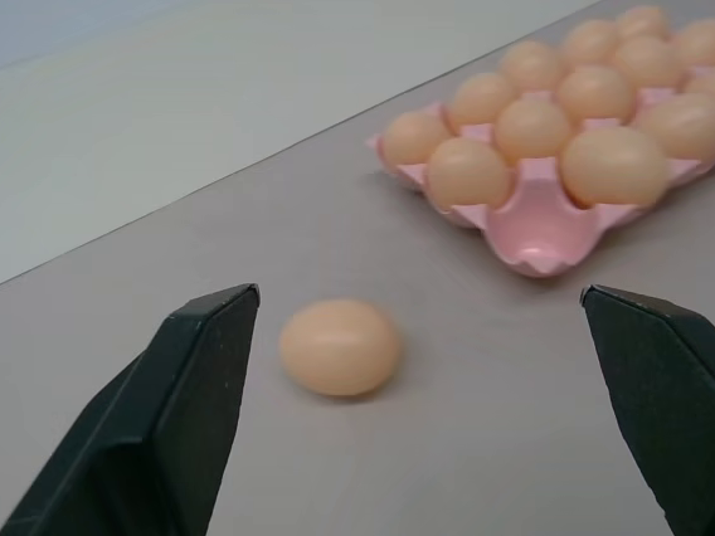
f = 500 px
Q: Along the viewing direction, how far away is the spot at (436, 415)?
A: 18.2 cm
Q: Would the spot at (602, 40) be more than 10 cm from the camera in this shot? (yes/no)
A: yes
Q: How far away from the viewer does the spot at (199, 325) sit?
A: 7.5 cm
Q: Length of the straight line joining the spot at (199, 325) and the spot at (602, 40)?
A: 31.9 cm
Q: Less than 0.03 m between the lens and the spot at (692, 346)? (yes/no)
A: no
